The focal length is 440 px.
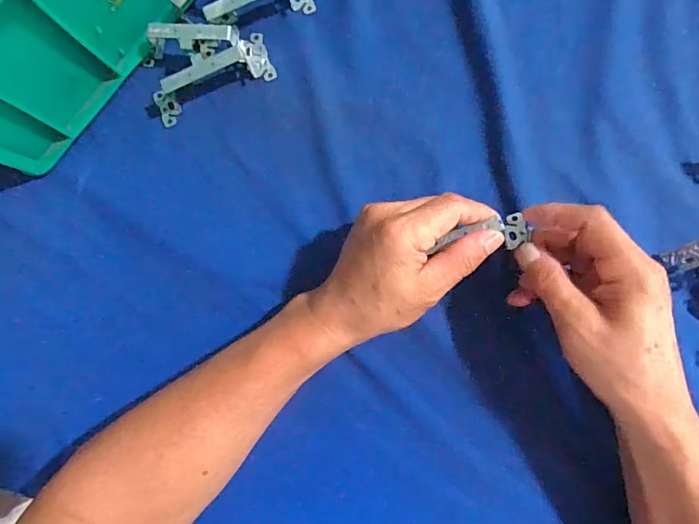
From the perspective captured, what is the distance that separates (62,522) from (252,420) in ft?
0.403

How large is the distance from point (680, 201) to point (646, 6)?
0.157 m

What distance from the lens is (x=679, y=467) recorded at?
25.1 centimetres

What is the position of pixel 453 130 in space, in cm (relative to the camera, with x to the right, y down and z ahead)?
(8.5, -10.7, 35.6)

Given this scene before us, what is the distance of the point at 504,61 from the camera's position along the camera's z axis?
0.352m

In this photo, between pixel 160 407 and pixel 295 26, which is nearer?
pixel 160 407

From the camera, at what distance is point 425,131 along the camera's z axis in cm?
36.0

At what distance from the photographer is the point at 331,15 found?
1.240 feet

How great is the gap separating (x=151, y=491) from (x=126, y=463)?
24 mm

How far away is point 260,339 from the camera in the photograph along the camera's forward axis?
307 millimetres

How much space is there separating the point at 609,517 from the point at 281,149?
1.199ft

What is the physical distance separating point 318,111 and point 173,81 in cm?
11.8

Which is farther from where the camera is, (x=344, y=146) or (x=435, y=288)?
(x=344, y=146)

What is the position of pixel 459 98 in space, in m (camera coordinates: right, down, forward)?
(0.090, -0.133, 0.358)

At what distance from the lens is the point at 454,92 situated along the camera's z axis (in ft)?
1.176

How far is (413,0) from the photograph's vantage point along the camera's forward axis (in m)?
0.372

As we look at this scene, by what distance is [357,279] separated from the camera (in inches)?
11.13

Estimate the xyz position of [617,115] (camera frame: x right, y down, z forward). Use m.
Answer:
(0.210, -0.115, 0.344)

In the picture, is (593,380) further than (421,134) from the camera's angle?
No

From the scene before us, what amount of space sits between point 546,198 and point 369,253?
0.159m

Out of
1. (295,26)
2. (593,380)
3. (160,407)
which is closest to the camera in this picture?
(593,380)

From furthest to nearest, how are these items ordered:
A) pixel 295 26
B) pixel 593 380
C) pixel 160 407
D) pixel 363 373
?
1. pixel 295 26
2. pixel 363 373
3. pixel 160 407
4. pixel 593 380

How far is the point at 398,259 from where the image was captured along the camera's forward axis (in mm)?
269
